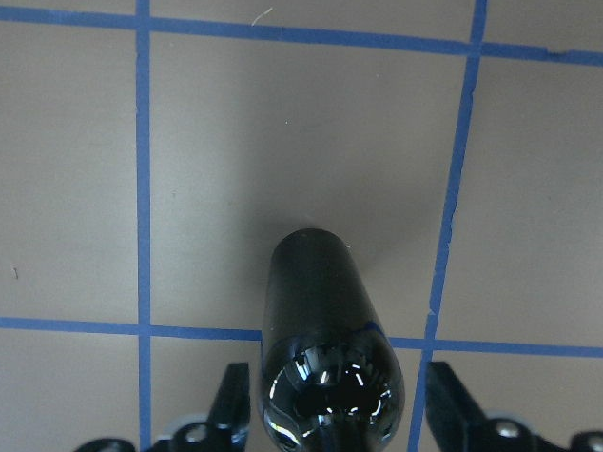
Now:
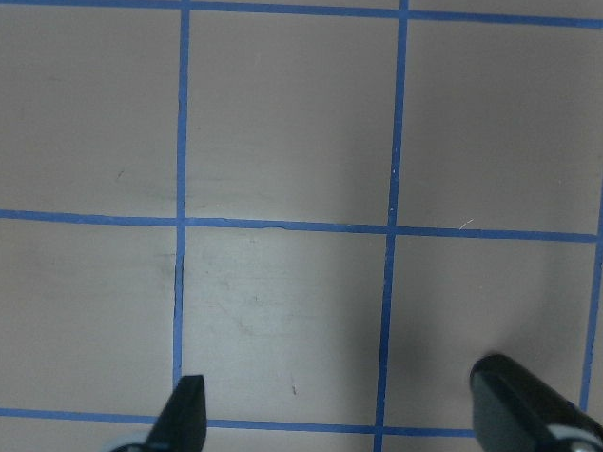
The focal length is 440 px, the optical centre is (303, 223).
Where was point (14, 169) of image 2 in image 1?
out of view
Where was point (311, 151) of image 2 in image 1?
out of view
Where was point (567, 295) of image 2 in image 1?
[417, 139]
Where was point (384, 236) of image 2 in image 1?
[134, 33]
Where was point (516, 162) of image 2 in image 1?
out of view
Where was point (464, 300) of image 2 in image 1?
[261, 141]
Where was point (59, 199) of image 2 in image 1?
out of view
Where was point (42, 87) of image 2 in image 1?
out of view
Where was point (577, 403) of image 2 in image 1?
[426, 299]
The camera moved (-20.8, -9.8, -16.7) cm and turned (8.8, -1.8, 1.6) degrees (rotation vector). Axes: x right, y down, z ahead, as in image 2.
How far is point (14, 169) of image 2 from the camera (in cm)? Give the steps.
In image 1: out of view, so can't triangulate
Depth by eye: about 49.7 cm
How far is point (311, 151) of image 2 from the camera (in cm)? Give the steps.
In image 1: out of view, so can't triangulate
Depth by eye: about 49.5 cm
